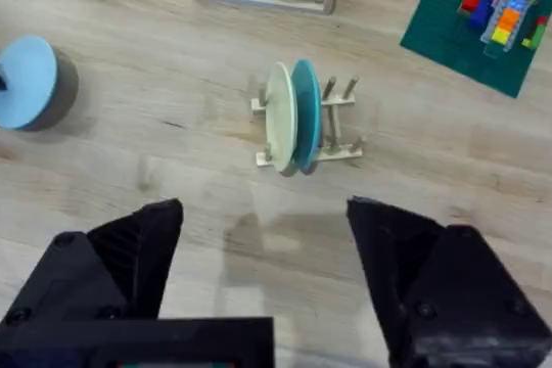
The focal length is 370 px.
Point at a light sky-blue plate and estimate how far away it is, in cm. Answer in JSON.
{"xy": [27, 61], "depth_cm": 44.5}
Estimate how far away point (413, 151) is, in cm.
46.0
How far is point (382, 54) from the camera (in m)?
0.478
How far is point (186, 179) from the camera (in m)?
0.452
